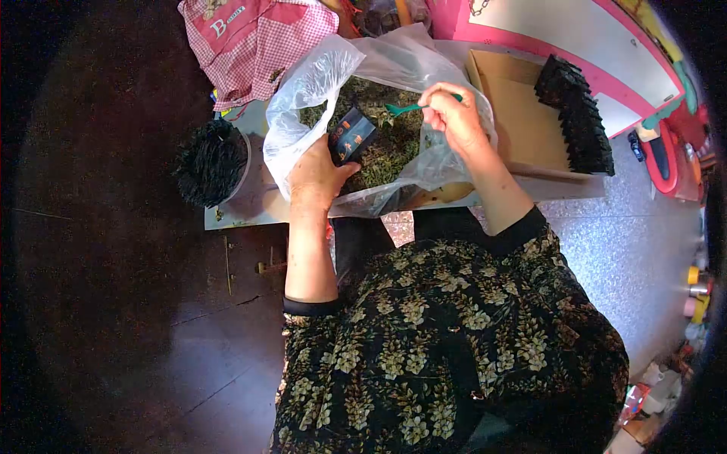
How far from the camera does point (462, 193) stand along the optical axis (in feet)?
1.407

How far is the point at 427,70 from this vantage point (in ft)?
1.076

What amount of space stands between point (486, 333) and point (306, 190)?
259 mm

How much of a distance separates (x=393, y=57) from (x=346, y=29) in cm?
29.8

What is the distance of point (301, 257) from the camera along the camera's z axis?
0.290m

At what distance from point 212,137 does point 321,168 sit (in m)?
0.257

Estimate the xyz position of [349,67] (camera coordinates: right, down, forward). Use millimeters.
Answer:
(-25, -194, 238)

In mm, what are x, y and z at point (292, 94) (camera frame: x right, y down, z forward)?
(-93, -157, 238)

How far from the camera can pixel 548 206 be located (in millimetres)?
912

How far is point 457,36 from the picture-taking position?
449 millimetres

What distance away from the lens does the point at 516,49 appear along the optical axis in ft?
1.504

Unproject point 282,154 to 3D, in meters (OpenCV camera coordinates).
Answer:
(-0.122, -0.098, 0.299)

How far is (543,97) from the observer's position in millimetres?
404

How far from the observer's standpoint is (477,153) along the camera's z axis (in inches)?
10.50

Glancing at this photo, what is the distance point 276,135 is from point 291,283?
0.663 feet

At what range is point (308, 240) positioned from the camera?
0.287 meters

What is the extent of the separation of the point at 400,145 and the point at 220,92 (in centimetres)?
51.2

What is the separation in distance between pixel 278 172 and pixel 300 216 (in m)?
0.081
